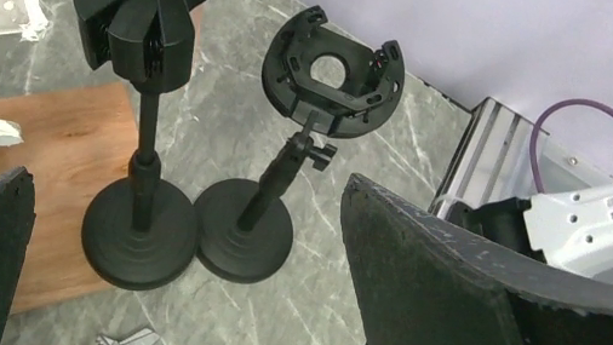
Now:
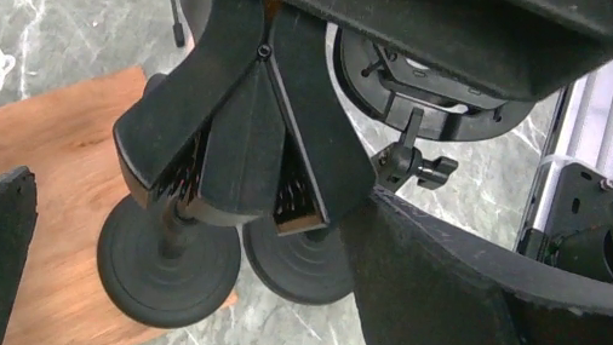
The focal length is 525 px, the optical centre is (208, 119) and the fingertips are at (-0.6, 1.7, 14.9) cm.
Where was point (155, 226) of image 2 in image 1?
[129, 204]
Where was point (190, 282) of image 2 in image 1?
[152, 252]
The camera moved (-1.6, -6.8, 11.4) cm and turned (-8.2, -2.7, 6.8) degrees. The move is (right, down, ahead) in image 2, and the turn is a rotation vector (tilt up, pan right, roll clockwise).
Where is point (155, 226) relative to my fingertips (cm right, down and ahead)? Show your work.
In image 1: (129, 204)
Lens distortion: small
With the camera's turn undone = (129, 204) rotated by (8.2, 2.7, -6.8) degrees = (161, 135)
Shift in y = 135 - 226 = -91 px
Pixels from centre = 135 - 119 = 16 px
Depth = (focal length * move down - pixels from centre * move ahead) / shift = (525 * (-6.8) - 16 * 11.4) / (-91) = (-3570 - 182.4) / (-91) = -3752.4 / (-91) = 41.2 cm
Right of the camera = (x - centre x) * depth / focal length = (155 - 208) * 41.2 / 525 = -4.2 cm
Down from the camera = (y - centre y) * depth / focal length = (226 - 119) * 41.2 / 525 = 8.4 cm
From the fingertips = (right, down, depth) - fingertips = (-4.2, 8.4, 41.2) - (-0.6, 1.7, 14.9) = (-3.6, 6.7, 26.3) cm
Between the fingers? no
